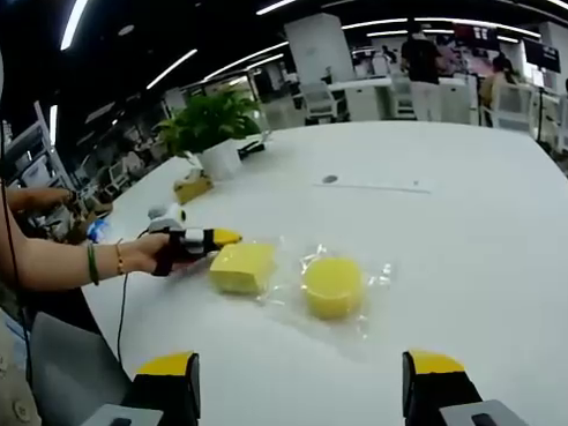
* **the soft yellow silicone block at (243, 267) width estimate:** 4.0 inches
* **the soft yellow silicone block at (243, 267) distance from viewpoint:** 14.2 inches
* **the potted plant depth value:** 26.5 inches
